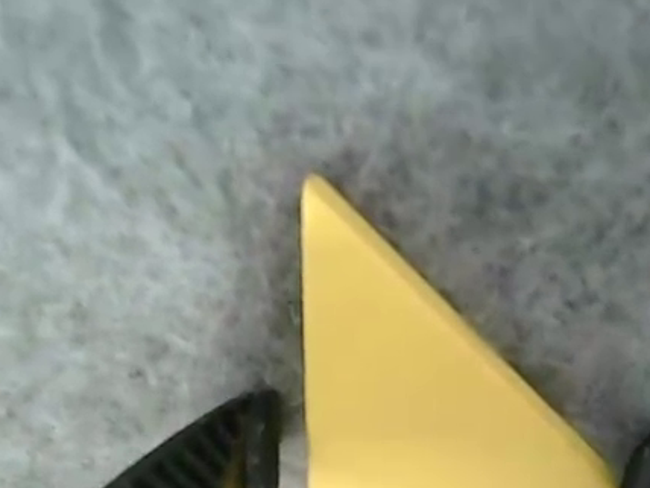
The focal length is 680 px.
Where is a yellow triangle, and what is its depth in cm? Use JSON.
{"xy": [448, 475], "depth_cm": 11.4}
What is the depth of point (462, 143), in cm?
9.9
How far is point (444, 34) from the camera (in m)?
0.093
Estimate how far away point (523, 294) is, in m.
0.108
